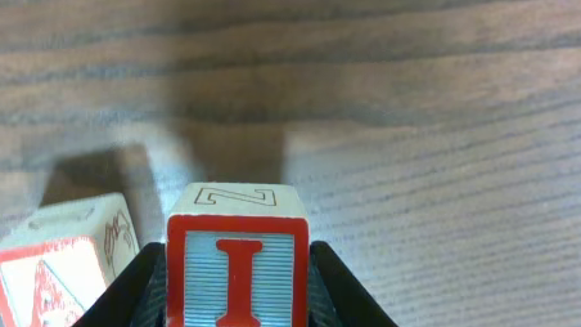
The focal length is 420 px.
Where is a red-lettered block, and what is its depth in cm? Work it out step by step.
Pixel: (238, 225)
Edge pixels: (167, 265), (307, 265)
Apparent span = 307 - 167 = 140 px
Real span ≈ 2.8 cm
Depth = focal length × real span / apparent span = 420 × 2.8 / 140 = 8.4 cm
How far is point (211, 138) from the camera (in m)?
0.130
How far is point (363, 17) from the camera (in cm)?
12.3
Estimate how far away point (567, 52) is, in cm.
12.5
